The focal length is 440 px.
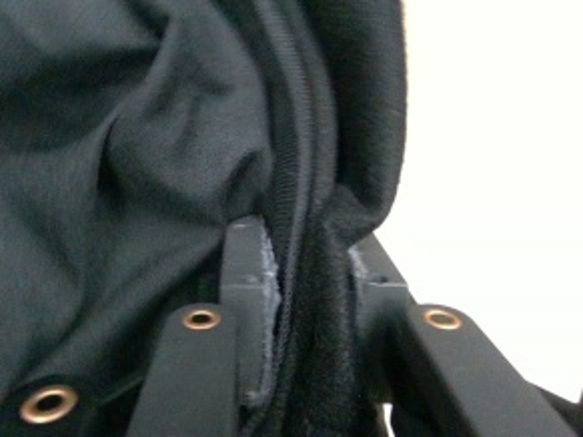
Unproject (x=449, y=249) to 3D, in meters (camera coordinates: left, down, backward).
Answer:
(-0.046, 0.009, -0.132)

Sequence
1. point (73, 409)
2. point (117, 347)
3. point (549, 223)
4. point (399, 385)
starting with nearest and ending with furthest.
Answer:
point (73, 409) → point (399, 385) → point (117, 347) → point (549, 223)

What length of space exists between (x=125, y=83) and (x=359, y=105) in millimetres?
64

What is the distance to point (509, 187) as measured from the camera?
142 millimetres

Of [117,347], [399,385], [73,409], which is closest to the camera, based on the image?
[73,409]

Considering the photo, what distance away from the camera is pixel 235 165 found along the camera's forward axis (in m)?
0.095

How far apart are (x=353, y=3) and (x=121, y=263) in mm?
78

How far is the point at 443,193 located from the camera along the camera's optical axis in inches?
5.47

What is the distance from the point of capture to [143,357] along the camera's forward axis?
3.99 inches

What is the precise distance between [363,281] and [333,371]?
0.018m

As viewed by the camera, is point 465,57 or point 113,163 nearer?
point 113,163

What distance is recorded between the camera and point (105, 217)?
106mm

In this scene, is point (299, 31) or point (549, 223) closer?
point (299, 31)

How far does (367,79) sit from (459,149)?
0.065 metres

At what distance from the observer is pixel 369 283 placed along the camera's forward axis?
0.256 feet

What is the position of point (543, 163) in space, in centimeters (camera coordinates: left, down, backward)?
(-8.0, -1.8, -14.5)

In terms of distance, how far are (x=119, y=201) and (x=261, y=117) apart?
0.042m

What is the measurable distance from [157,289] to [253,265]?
1.12 inches

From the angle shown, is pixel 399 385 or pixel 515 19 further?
pixel 515 19

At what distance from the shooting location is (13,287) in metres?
0.105

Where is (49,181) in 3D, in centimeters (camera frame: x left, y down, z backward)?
(6.3, -1.0, -10.7)

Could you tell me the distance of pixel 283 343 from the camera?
85mm

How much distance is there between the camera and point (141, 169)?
0.330 feet
